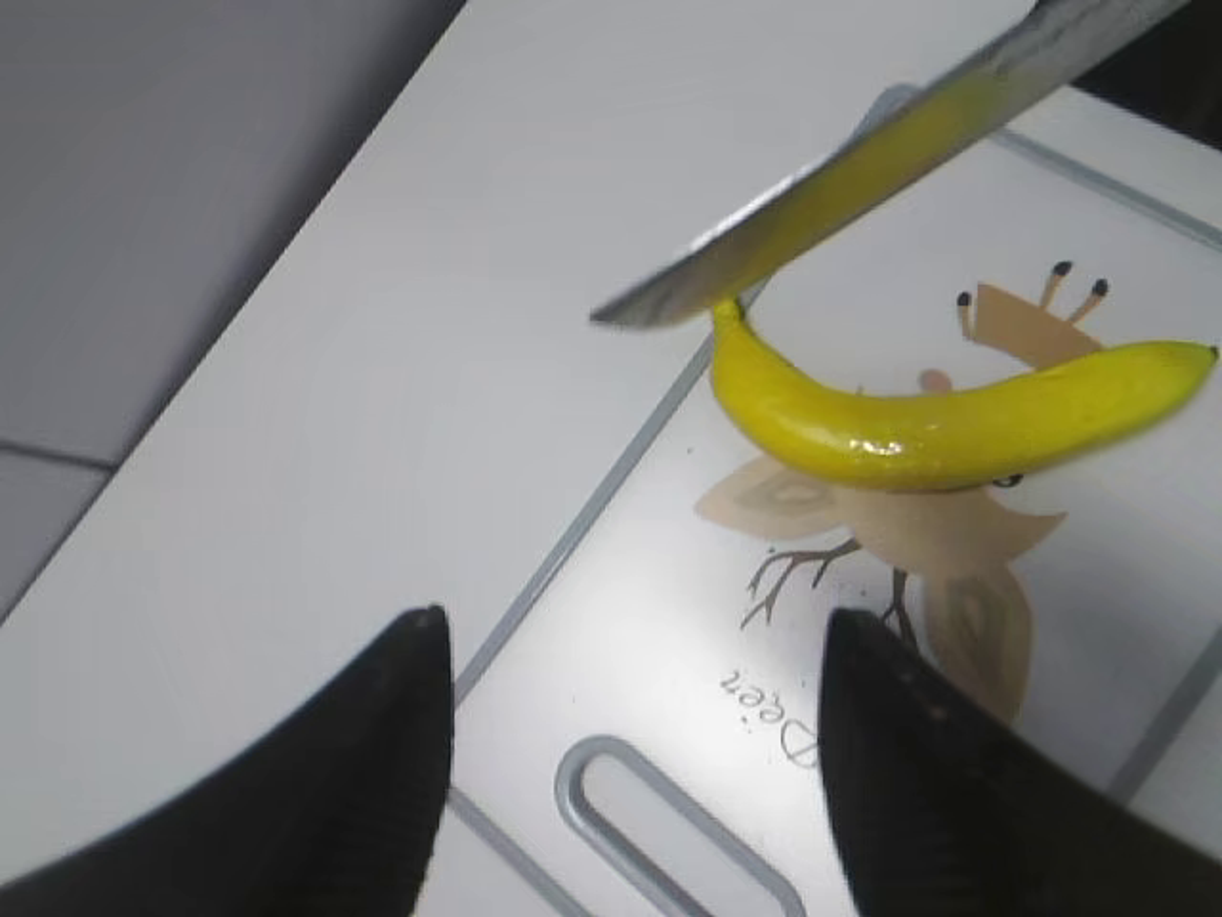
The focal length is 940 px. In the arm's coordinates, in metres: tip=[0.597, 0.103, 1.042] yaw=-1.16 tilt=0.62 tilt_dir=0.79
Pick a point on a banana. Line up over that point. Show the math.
Banana: pixel (969, 438)
Where the gripper would land: (789, 647)
Gap right in the image ≈ 0.068 m
Gap up in the image ≈ 0.075 m
Image right, in the arm's axes = (cos(yaw), sin(yaw)) = (cos(-1.16), sin(-1.16)) = (0.399, -0.917)
Image up, in the arm's axes = (-sin(yaw), cos(yaw)) = (0.917, 0.399)
Move = gap right * image right + gap up * image up = 0.068 * (0.399, -0.917) + 0.075 * (0.917, 0.399) = (0.096, -0.032) m
Target = tip + move = (0.597, 0.103) + (0.096, -0.032) = (0.693, 0.071) m
Length of the move = sqrt(0.096^2 + (-0.032)^2) = 0.101 m
Lined up to begin with (within 0.02 m)? 0.101 >= 0.02, so no
